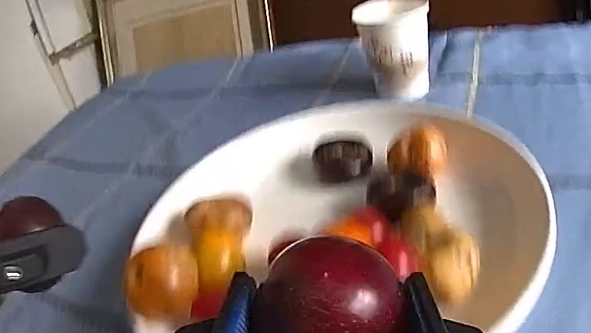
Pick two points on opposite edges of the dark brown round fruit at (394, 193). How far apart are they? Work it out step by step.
Physical size: about 3.8 cm
Endpoints: (373, 206), (425, 177)
Apparent size = sqrt((425 - 373)^2 + (206 - 177)^2) = 60 px
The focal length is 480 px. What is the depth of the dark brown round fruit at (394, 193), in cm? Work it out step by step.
Distance from the camera = focal length * physical size / apparent size = 480 * 3.8 / 60 = 30.4 cm
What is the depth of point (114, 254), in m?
0.350
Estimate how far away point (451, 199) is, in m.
0.311
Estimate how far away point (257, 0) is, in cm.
129.1
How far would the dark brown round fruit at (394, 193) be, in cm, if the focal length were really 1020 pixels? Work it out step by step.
Distance from the camera = focal length * physical size / apparent size = 1020 * 3.8 / 60 = 64.6 cm
